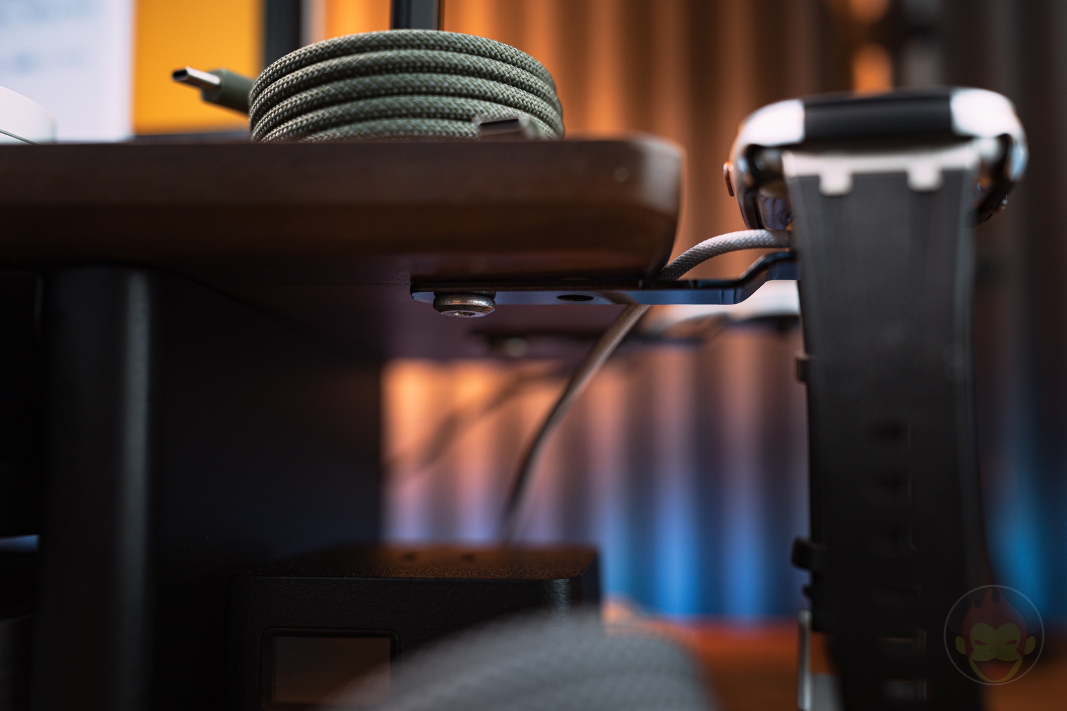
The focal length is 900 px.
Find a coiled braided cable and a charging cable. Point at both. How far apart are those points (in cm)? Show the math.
Coiled braided cable: at (400, 87), depth ≈ 15.0 cm
Charging cable: at (609, 348), depth ≈ 19.0 cm
Gap in the image plane ≈ 5.8 cm
Depth gap = 19.0 - 15.0 = 4.0 cm
Distance = √(gap in the image plane² + depth gap²) = √(5.8² + 4.0²) = 7.0 cm
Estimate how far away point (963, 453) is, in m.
0.122
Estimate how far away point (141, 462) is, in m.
0.145
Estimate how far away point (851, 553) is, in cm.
12.3
